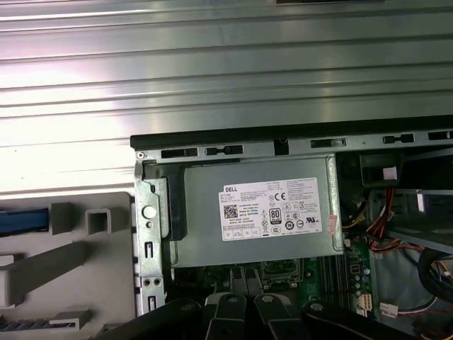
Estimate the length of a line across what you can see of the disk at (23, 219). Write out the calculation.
True span ≈ 2.4 cm
Edge pixels: (23, 210), (25, 232)
Span in the image = √((25 − 23)² + (232 − 210)²) = 22 px
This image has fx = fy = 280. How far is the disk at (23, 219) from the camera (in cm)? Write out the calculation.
Distance from the camera = focal length × true span / span in the image = 280 × 2.4 / 22 = 30.5 cm
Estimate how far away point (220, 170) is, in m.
0.216
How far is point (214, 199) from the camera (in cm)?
21.5
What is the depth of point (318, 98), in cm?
38.4
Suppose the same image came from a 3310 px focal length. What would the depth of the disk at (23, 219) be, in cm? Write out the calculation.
Distance from the camera = focal length × true span / span in the image = 3310 × 2.4 / 22 = 361.1 cm
